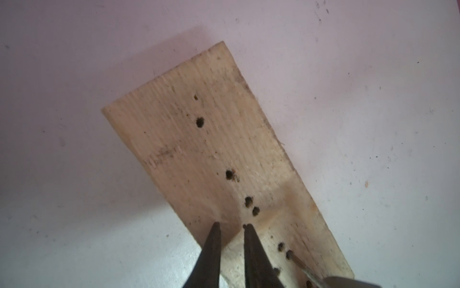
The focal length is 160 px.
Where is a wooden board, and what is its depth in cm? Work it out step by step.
Position in the image: (186, 155)
Endpoints: (181, 218), (288, 158)
Apparent span = √((288 - 181)² + (218 - 158)²) = 123 px
Actual span ≈ 8.0 cm
Distance = focal length × actual span / apparent span = 160 × 8.0 / 123 = 10.4 cm
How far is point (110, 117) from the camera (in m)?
0.085
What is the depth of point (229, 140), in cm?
10.4
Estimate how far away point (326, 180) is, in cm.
17.3
